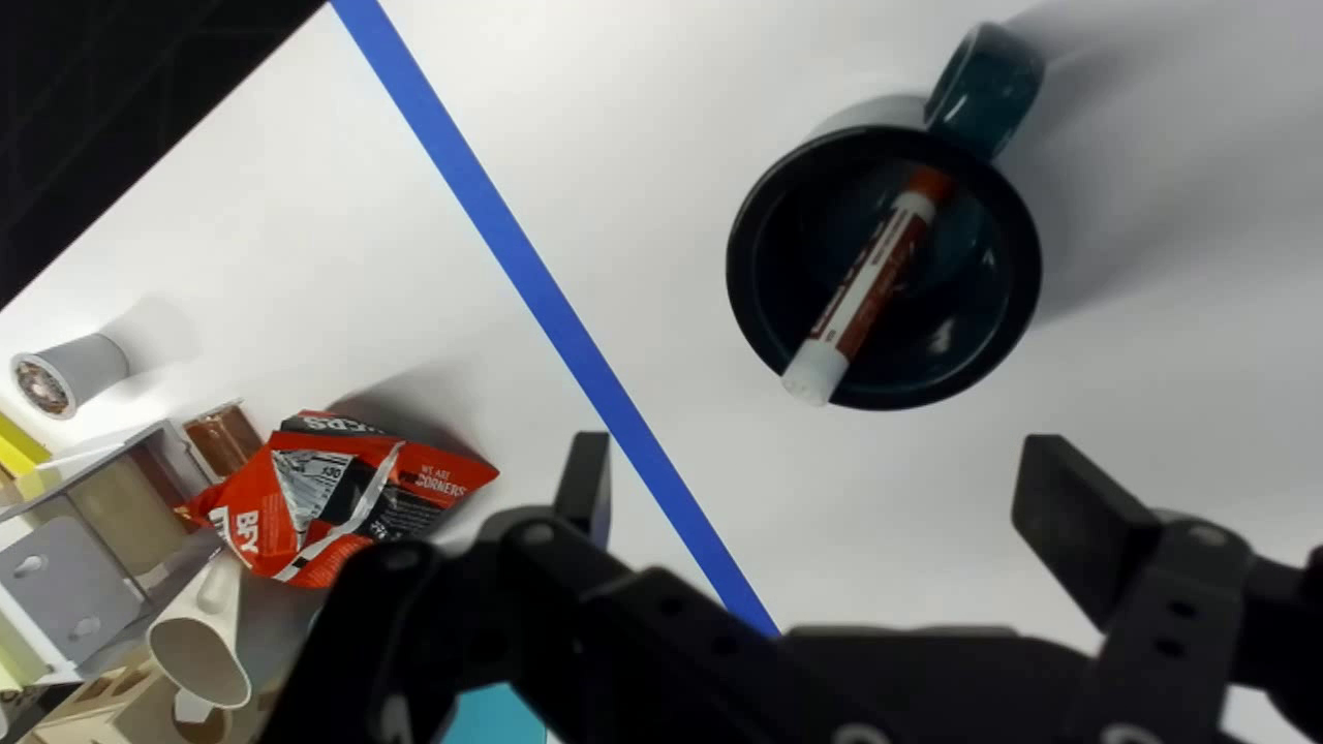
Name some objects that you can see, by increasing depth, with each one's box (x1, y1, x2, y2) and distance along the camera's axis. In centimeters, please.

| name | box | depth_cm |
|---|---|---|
| turquoise object | [924, 23, 1045, 161] | 23.3 |
| brown and white marker | [781, 166, 954, 406] | 26.6 |
| dark green mug | [727, 24, 1043, 409] | 30.2 |
| red snack bag | [187, 411, 498, 587] | 43.5 |
| yellow object | [0, 615, 50, 691] | 46.7 |
| white plastic cup | [10, 333, 129, 420] | 50.6 |
| yellow object | [0, 413, 50, 476] | 61.4 |

